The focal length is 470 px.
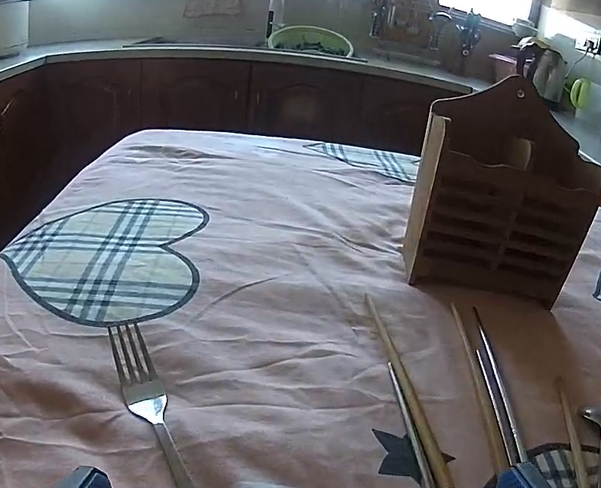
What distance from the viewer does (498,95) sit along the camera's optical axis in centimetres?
39.8

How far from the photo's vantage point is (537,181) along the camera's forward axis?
1.187ft

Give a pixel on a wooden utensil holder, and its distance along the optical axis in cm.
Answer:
(502, 217), 38.2 cm

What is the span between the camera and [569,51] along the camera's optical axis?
1.72 m

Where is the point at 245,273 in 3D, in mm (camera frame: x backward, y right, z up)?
(-388, -44, -23)

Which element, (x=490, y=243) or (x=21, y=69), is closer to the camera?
(x=490, y=243)

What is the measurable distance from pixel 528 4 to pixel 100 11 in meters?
1.79

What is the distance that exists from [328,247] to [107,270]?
0.644 ft

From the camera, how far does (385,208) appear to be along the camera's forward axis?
544mm

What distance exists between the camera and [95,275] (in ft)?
1.19

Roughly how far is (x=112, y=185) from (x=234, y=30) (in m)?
1.51

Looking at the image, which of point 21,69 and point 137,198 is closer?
point 137,198

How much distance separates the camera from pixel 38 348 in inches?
10.53

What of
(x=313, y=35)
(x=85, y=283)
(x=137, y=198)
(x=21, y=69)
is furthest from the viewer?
(x=313, y=35)

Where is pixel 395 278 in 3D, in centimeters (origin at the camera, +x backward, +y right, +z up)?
(-41.4, 8.2, -2.9)

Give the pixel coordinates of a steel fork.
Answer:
[177,461]

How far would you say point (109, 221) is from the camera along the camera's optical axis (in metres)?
0.45

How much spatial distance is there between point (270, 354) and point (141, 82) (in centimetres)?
136.3

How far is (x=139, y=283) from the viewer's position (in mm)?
359
